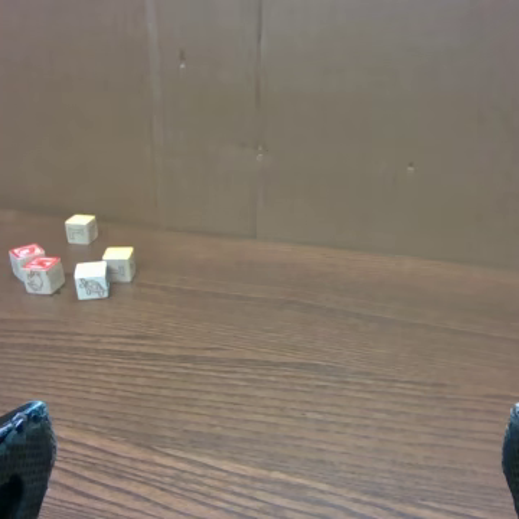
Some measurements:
<question>State the distance between the gripper fingertips and the whitish block at pixel (92,283).
A: 68.3 centimetres B: 43.3 centimetres C: 107.7 centimetres D: 27.5 centimetres</question>
<answer>B</answer>
